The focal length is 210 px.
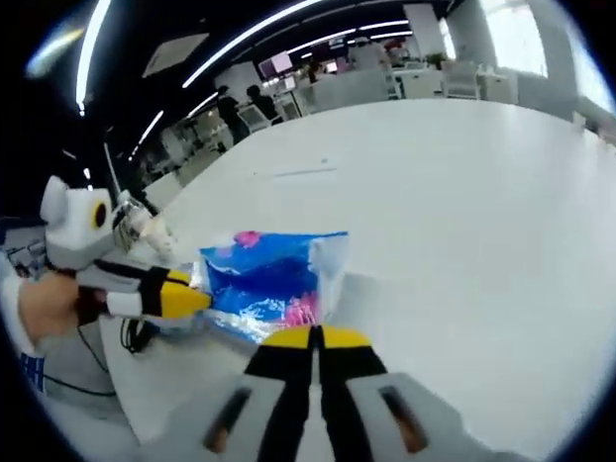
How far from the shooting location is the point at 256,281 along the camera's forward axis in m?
0.16

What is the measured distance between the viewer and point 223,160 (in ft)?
2.82

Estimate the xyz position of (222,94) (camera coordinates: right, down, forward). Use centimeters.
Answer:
(-150.8, -238.2, 281.7)

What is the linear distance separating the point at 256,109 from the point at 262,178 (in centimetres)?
259.5

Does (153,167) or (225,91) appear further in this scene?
(153,167)

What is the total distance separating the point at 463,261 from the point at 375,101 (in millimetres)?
1163

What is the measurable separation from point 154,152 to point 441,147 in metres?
5.78

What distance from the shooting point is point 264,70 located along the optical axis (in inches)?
109.05

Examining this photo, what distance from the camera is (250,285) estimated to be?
0.537 ft

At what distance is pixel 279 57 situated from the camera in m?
2.53

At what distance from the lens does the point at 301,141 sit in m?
0.59

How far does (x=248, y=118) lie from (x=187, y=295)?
3.12 metres

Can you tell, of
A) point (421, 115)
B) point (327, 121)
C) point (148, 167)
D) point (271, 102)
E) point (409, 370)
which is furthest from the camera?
point (148, 167)

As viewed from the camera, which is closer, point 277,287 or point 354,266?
point 277,287

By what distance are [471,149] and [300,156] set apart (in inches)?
15.21

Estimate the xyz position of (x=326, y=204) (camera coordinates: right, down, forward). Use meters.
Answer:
(0.027, -0.039, 0.300)

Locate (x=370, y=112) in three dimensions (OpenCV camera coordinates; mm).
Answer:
(220, -424, 627)

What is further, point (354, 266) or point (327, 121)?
point (327, 121)

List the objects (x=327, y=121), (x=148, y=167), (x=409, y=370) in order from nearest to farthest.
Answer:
(x=409, y=370) → (x=327, y=121) → (x=148, y=167)

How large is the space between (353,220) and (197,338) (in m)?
0.25

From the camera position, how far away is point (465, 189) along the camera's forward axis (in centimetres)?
21.6

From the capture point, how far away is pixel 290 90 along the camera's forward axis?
3.02 metres

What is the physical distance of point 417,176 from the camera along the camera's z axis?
272 millimetres
